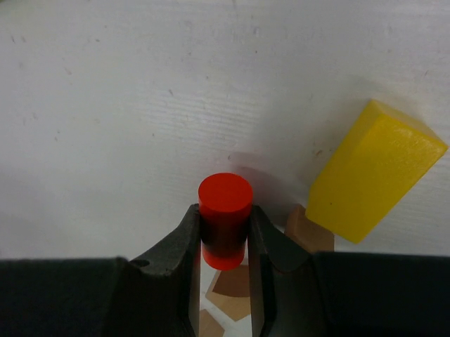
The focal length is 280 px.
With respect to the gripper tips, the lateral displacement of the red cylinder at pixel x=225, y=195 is 0.1cm left.
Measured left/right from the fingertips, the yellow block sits 5.2cm right.
